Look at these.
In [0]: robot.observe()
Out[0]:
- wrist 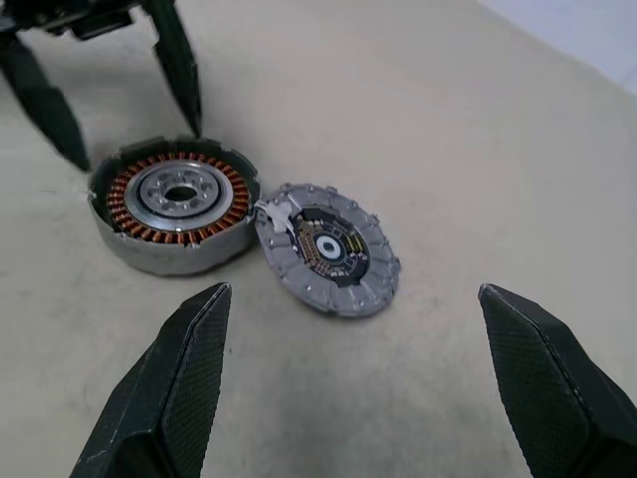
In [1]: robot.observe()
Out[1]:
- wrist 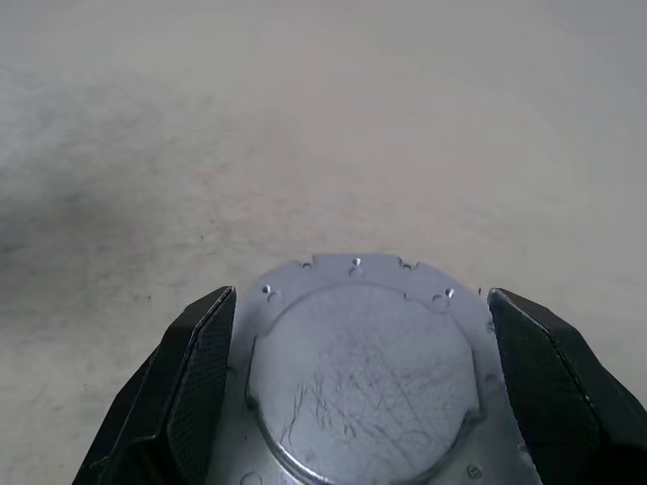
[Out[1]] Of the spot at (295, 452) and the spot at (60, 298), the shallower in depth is the spot at (295, 452).
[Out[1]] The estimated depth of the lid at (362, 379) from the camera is 93 mm.
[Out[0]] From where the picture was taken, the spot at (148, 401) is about 63 mm away.
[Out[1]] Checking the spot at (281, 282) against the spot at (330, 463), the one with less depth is the spot at (330, 463).
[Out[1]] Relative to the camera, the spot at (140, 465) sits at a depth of 60 mm.
